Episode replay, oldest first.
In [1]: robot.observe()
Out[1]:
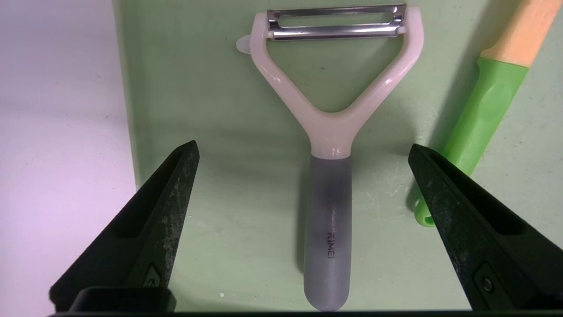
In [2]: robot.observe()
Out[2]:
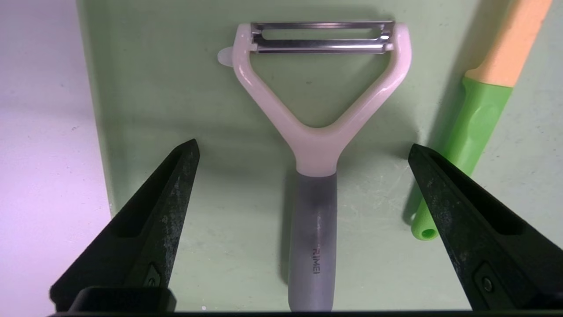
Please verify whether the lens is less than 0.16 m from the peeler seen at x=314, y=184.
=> yes
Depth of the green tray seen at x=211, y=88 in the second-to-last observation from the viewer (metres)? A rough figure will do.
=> approximately 0.13 m
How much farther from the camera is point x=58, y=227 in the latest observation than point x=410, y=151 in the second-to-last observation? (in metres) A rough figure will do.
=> 0.02 m
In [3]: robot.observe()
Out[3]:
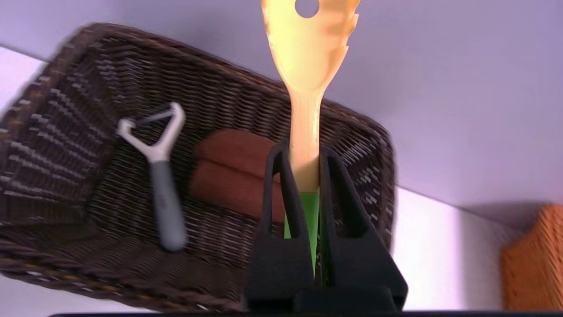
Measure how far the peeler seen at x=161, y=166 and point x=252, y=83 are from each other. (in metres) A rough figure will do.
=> approximately 0.12 m
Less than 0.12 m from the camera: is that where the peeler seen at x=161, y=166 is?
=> no
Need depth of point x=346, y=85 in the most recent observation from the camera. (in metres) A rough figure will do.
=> approximately 0.25 m
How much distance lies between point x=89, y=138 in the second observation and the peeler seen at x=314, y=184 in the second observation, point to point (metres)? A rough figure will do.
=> approximately 0.10 m
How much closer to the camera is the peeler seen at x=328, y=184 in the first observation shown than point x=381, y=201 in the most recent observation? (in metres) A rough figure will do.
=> 0.13 m
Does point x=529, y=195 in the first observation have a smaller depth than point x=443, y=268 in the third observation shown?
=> yes
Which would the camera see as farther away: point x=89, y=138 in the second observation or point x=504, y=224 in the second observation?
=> point x=89, y=138 in the second observation
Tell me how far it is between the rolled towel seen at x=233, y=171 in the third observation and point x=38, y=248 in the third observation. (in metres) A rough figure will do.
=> approximately 0.14 m
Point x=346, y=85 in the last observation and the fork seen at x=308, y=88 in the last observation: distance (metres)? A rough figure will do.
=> approximately 0.14 m
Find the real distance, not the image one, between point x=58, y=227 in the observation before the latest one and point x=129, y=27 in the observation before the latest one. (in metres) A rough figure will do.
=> approximately 0.11 m
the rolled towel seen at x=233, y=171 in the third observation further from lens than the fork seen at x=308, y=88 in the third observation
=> yes
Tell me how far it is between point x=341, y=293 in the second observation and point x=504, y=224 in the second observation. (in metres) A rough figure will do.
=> approximately 0.11 m
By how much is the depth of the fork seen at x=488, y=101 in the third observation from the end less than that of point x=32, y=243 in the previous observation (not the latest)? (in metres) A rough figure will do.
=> 0.05 m
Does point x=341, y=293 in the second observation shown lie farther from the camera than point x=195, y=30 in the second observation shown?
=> yes
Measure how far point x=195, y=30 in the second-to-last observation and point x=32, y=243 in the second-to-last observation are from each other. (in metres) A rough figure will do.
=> approximately 0.15 m
